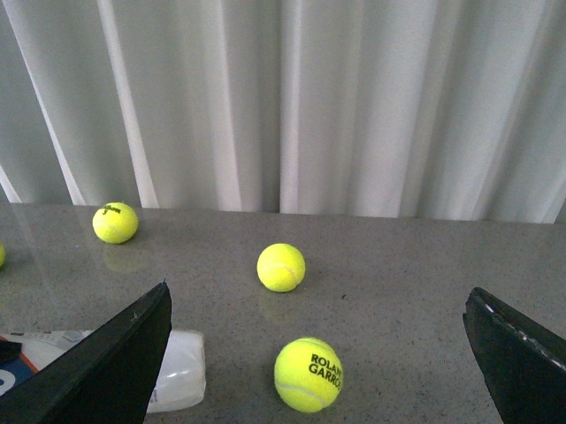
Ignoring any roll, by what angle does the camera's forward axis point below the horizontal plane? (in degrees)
29°.
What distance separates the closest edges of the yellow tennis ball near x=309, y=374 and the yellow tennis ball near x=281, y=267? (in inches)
4.9 inches.
